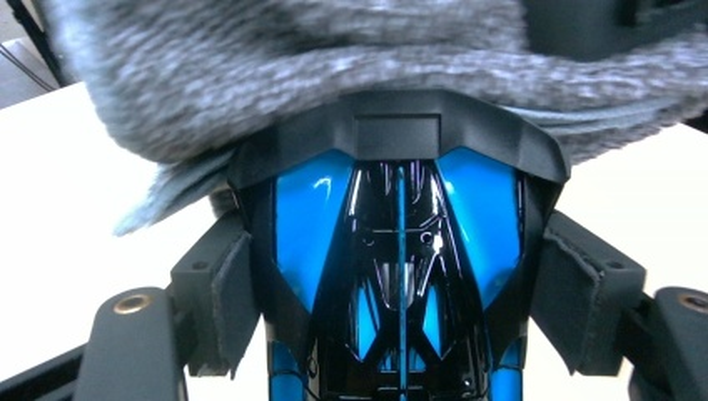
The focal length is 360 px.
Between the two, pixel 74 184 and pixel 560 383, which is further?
pixel 74 184

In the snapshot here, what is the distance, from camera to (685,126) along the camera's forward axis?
1.209ft

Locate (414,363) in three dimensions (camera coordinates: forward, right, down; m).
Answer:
(0.076, 0.013, 0.034)

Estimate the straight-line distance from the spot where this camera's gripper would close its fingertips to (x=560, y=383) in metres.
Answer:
0.168

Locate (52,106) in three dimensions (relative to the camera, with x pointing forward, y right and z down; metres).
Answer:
(0.317, -0.266, -0.084)

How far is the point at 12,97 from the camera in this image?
3.727 feet

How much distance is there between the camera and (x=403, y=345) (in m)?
0.075

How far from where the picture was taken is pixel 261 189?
0.076m

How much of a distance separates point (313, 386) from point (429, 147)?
0.056 metres

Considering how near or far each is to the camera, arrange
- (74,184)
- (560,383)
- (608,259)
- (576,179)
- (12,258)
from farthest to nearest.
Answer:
1. (576,179)
2. (74,184)
3. (12,258)
4. (560,383)
5. (608,259)

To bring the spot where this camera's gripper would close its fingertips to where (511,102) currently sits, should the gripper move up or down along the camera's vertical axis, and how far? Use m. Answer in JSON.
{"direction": "up", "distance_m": 0.030}

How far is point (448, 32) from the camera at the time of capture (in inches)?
3.07

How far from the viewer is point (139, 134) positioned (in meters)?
0.075

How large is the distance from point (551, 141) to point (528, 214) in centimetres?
1.6

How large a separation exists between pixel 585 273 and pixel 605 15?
0.185ft

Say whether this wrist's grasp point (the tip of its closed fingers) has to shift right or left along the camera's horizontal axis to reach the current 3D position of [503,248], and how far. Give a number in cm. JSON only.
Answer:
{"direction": "right", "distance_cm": 2.1}

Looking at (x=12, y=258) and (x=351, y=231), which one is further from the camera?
(x=12, y=258)

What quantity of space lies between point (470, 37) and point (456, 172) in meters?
0.031

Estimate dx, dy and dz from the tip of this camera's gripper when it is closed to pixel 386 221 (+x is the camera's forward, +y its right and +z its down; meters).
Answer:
(-0.039, -0.003, -0.003)

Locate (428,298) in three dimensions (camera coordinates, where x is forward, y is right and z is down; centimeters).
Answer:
(7.4, 1.5, 2.0)

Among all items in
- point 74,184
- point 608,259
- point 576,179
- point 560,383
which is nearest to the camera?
point 608,259

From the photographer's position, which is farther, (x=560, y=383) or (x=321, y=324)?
(x=560, y=383)

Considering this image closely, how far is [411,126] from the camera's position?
0.234 feet

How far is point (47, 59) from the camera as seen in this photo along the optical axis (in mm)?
811

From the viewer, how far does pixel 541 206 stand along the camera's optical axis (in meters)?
0.078

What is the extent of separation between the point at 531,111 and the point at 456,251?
38 millimetres
